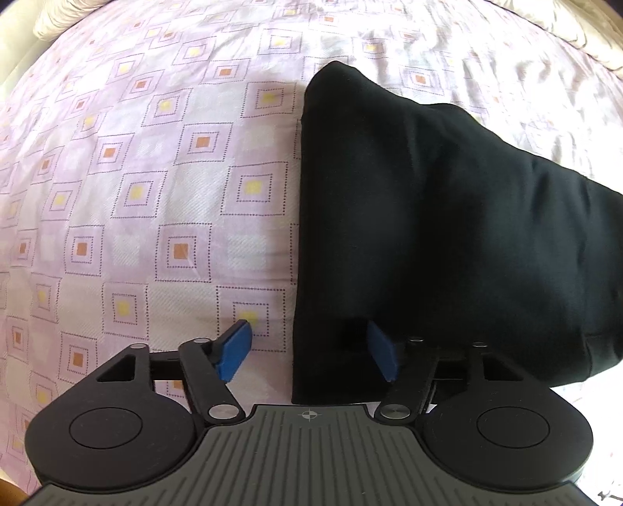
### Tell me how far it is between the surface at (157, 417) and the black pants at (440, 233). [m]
0.153 metres

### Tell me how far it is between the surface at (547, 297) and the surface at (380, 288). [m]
0.119 metres

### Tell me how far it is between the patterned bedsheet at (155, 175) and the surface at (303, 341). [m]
0.152 metres

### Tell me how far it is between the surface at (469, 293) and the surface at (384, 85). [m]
0.175 metres

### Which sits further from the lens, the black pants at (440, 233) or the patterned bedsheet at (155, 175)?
the patterned bedsheet

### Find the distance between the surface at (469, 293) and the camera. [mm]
140 millimetres

